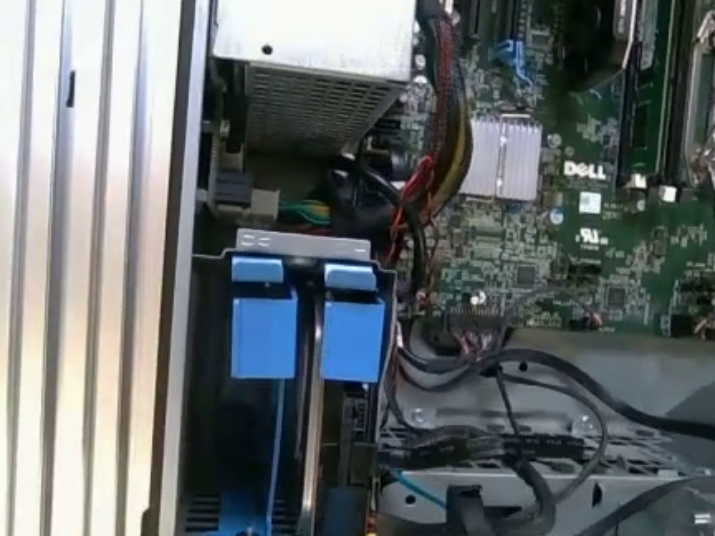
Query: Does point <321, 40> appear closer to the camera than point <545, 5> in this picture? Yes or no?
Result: Yes.
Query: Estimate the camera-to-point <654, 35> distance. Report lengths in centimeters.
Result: Approximately 36.6cm.
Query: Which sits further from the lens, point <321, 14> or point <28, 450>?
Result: Point <28, 450>.
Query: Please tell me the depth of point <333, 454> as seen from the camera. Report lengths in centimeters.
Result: Approximately 22.0cm.
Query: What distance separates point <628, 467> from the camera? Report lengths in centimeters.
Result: Approximately 31.1cm.
